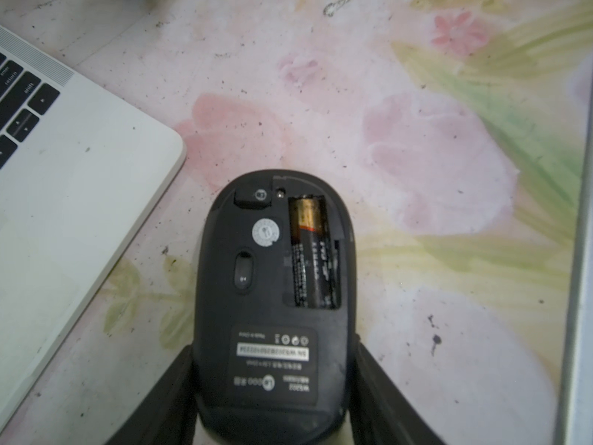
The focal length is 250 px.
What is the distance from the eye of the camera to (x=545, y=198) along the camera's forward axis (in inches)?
4.90

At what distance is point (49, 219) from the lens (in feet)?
0.387

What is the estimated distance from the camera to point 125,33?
0.506 feet

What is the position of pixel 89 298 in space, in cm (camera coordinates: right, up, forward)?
(-10.1, -3.5, 11.3)

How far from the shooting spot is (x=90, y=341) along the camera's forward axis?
0.374 feet

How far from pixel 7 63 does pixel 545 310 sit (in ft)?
1.046

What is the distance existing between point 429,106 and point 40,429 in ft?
0.786

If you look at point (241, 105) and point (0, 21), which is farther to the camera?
point (0, 21)

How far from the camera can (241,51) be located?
148 mm

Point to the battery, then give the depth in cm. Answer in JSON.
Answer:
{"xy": [309, 254], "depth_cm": 9.3}

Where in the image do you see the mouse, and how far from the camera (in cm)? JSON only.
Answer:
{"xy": [260, 307], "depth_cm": 8.4}

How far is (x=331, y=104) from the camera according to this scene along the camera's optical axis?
138 mm

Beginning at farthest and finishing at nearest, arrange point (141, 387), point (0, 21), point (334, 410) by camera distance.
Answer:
point (0, 21) > point (141, 387) > point (334, 410)

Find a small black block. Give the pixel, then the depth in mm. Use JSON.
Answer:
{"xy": [253, 195], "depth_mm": 97}

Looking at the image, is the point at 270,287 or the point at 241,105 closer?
the point at 270,287

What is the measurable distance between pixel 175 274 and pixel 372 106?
0.131 m

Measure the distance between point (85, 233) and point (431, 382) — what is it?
0.171 m

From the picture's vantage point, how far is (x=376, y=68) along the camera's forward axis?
0.142m

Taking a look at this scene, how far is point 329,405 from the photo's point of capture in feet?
0.251

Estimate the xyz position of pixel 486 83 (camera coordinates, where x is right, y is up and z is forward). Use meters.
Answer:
(0.097, 0.068, 0.138)
